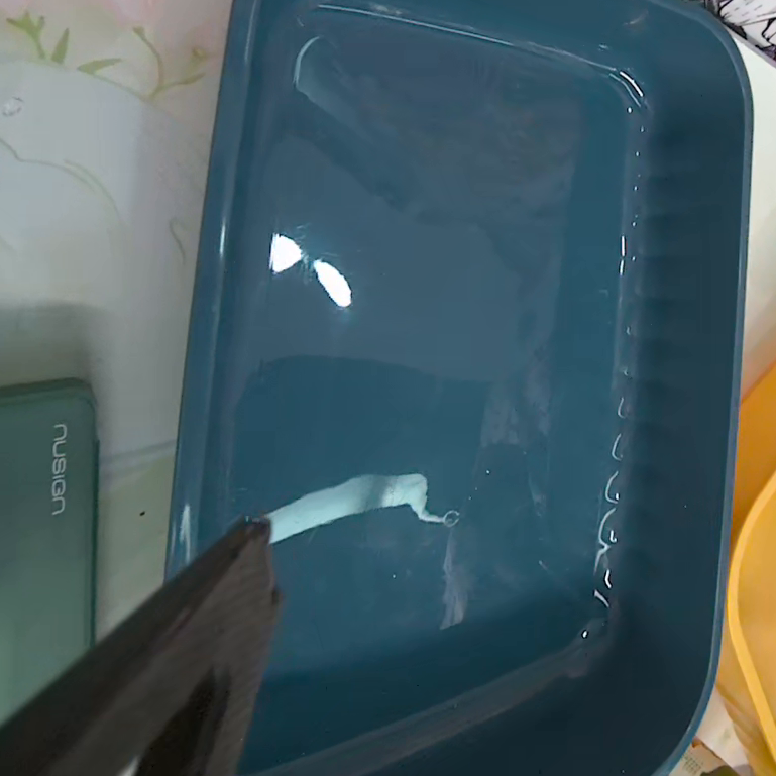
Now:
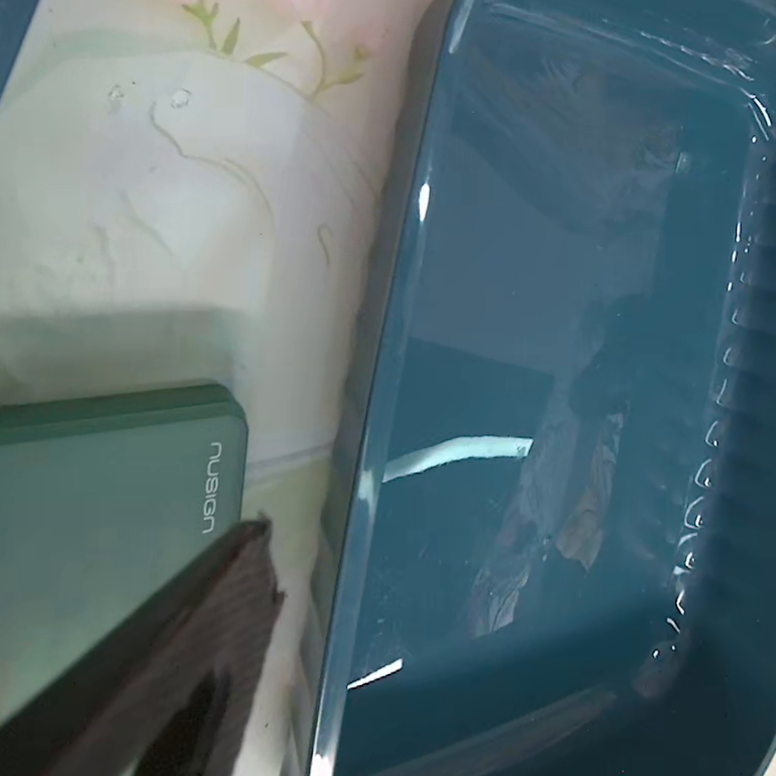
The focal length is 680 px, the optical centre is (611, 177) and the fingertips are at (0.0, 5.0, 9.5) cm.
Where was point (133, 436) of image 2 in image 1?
out of view
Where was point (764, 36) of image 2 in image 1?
[627, 16]
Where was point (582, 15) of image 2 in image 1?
[417, 3]
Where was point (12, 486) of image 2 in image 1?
out of view
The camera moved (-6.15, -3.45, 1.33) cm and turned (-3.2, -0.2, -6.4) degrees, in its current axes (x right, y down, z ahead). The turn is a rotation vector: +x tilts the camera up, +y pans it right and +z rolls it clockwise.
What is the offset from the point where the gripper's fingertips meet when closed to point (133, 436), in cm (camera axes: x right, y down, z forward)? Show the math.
Same point in image 1: out of view, so can't triangulate
Estimated depth ≈ 19.6 cm
Right of the camera ≈ -13.8 cm
Down from the camera ≈ 7.0 cm
Offset = (right, down, depth) - fingertips = (-13.8, 7.0, 19.6) - (0.0, 5.0, 9.5) = (-13.8, 2.0, 10.1) cm
Between the fingers? no
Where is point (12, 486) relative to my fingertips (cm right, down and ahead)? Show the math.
Same point in image 1: out of view, so can't triangulate
Estimated depth ≈ 18.0 cm
Right of the camera ≈ -15.9 cm
Down from the camera ≈ 7.7 cm
Offset = (right, down, depth) - fingertips = (-15.9, 7.7, 18.0) - (0.0, 5.0, 9.5) = (-15.9, 2.7, 8.5) cm
Between the fingers? no
